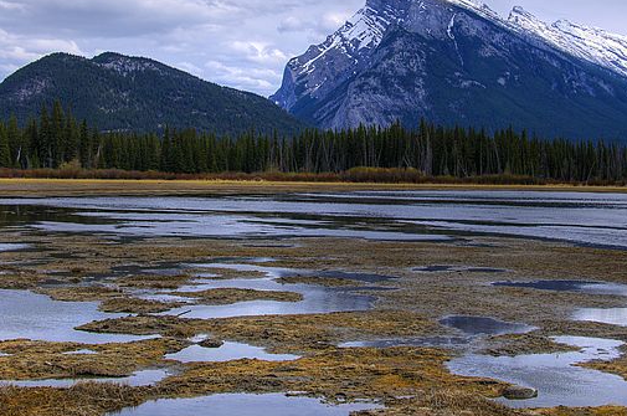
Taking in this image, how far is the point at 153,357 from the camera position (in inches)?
669

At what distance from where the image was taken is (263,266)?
33527 millimetres

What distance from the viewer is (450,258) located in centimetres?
3711

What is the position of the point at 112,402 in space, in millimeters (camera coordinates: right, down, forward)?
(-3249, 3163, 13483)

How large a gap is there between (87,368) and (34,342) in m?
3.15

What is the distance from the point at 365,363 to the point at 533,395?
3.72 metres

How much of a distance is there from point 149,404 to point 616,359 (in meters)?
9.53

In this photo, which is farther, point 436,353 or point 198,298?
point 198,298

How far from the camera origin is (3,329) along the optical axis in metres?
19.8

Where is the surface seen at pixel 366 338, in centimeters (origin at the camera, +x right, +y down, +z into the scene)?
(124, 302, 1888)

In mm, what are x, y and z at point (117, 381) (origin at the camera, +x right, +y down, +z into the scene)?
(-3504, 3120, 14909)

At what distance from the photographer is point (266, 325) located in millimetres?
20382

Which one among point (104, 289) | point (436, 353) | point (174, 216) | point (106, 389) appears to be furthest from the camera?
point (174, 216)

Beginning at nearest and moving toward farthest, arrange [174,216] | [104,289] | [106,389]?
[106,389], [104,289], [174,216]

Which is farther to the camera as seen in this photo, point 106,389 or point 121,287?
point 121,287

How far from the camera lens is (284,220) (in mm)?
63229

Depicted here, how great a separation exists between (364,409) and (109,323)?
9.43m

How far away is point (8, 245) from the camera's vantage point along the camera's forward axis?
40.2m

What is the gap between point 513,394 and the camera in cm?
1382

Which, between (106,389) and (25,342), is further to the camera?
(25,342)

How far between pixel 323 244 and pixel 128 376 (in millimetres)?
28626

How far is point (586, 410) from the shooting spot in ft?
42.4

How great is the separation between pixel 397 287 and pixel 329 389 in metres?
13.6
